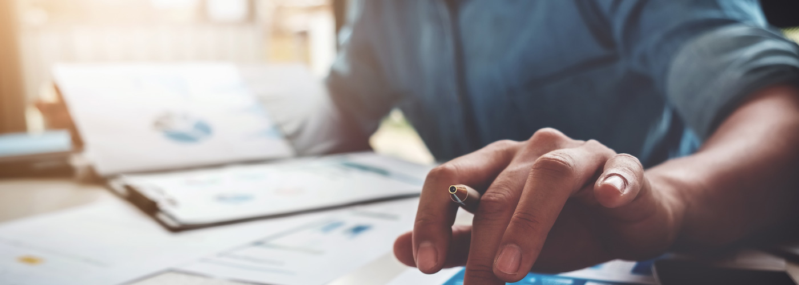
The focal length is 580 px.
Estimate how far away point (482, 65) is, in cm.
63.7
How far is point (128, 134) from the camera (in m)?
0.608
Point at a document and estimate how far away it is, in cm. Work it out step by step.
Pixel: (277, 188)
Edges: (125, 183), (425, 174)
Apparent size = sqrt((425 - 125)^2 + (183 - 174)^2) = 300 px
Actual size ≈ 26.0 cm
Depth = focal length * actual size / apparent size = 580 * 26.0 / 300 = 50.3 cm
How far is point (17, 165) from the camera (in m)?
0.648
